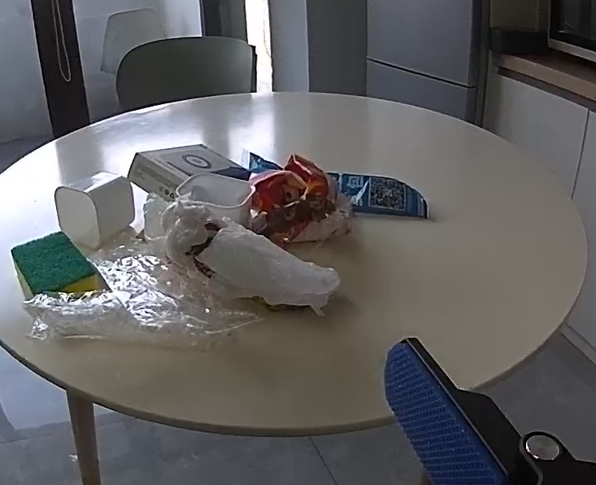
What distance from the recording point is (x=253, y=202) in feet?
1.516

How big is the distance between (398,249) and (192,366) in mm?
234

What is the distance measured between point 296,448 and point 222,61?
43.84 inches

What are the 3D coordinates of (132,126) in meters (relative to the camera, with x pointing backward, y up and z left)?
(-0.806, 0.198, 0.279)

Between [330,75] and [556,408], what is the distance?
1.512 meters

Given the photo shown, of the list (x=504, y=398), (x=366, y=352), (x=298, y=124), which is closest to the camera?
(x=366, y=352)

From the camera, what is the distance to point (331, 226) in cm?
46.5

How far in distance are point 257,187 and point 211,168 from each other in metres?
0.086

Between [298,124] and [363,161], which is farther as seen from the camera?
[298,124]

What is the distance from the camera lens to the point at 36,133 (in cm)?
223.4

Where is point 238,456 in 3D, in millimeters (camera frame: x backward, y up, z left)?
(-1047, -478, 113)

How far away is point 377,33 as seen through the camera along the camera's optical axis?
1.756 meters

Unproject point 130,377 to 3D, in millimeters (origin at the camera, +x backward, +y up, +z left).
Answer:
(-327, -96, 113)

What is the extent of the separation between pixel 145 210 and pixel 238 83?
3.448ft

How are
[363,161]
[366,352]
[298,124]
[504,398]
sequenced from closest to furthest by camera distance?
1. [366,352]
2. [363,161]
3. [298,124]
4. [504,398]

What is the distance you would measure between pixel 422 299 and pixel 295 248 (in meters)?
0.133

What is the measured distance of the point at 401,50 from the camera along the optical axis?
168.3 cm

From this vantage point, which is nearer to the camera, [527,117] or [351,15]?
[527,117]

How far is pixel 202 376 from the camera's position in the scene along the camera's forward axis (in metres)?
0.332

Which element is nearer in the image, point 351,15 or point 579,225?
point 579,225

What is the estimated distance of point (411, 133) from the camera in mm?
769

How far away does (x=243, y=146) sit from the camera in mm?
717

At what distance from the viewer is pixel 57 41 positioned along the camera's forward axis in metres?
1.895
